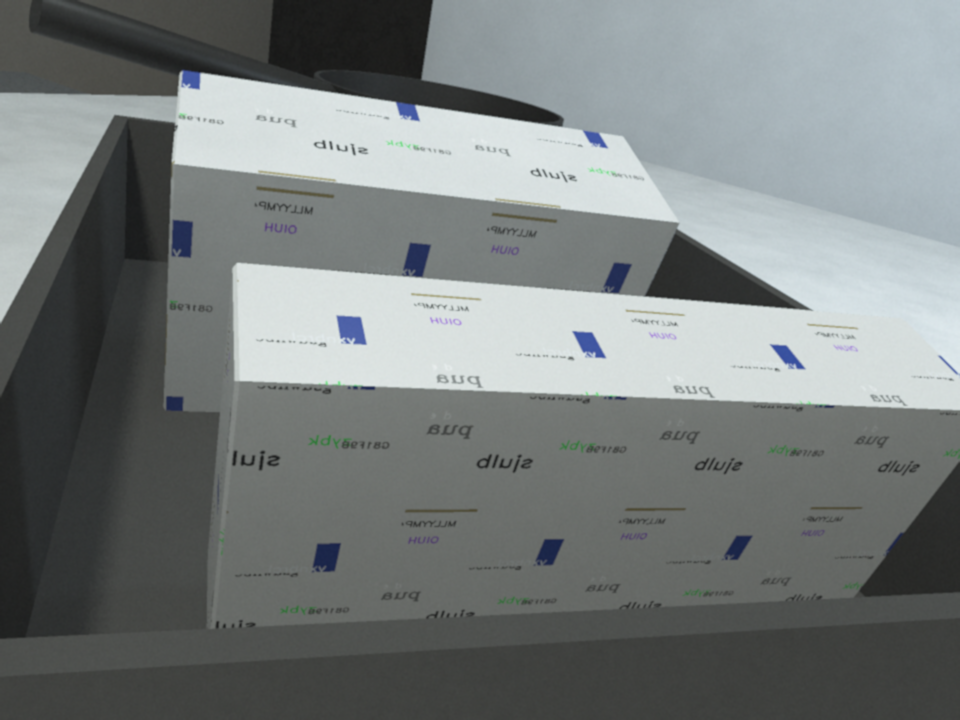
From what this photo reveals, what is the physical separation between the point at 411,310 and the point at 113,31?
1.143 feet

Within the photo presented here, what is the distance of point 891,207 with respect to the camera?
1011mm

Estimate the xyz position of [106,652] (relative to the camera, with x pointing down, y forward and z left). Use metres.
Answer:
(0.037, 0.109, 0.047)

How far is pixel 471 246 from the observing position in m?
0.291

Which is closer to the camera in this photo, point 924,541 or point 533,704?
point 533,704

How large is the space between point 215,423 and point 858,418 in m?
0.215

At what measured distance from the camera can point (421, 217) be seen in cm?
27.9

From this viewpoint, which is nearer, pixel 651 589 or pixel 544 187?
pixel 651 589

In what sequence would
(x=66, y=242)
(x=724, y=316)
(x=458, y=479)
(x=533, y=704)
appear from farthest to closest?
(x=66, y=242) → (x=724, y=316) → (x=458, y=479) → (x=533, y=704)

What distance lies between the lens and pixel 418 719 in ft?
0.410

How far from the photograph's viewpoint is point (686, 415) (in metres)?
0.181

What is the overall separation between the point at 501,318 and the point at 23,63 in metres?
4.236

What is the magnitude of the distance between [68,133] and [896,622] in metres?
0.727

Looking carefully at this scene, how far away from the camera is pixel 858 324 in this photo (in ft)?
0.735

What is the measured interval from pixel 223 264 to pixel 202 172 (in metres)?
0.034

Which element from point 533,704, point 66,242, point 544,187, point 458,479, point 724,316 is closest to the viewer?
point 533,704

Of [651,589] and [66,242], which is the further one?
[66,242]

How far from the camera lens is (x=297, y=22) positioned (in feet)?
15.431

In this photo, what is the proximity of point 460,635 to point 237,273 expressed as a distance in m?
0.089

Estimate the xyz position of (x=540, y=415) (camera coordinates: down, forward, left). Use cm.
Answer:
(1.1, 17.1, -1.2)

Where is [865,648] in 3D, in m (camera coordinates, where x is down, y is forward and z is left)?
(0.049, 0.147, -0.066)

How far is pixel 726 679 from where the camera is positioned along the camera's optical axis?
14.0 cm

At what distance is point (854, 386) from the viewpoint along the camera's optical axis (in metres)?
0.198
